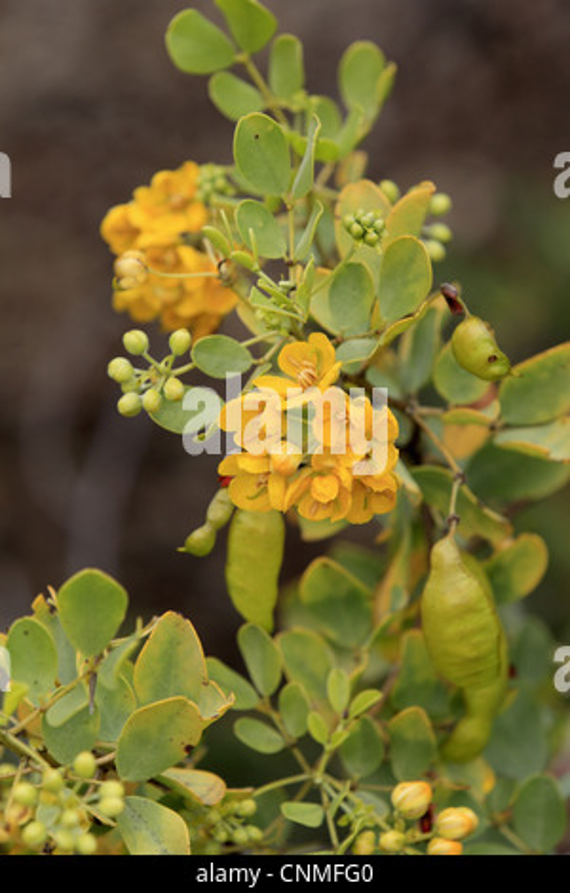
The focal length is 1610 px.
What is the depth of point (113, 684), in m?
0.301
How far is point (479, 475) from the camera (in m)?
0.367
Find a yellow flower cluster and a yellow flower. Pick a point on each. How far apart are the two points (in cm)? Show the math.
Yellow flower cluster: pixel (329, 434), depth ≈ 29.3 cm
Yellow flower: pixel (304, 365), depth ≈ 30.6 cm
Offset in the image plane ≈ 1.4 cm
Depth offset = 30.6 - 29.3 = 1.3 cm
Total distance = √(offset in the image plane² + depth offset²) = √(1.4² + 1.3²) = 1.9 cm
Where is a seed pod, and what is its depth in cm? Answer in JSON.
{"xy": [460, 620], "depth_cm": 32.1}
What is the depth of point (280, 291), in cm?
30.6
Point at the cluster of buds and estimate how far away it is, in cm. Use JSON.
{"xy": [428, 829], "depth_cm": 33.0}
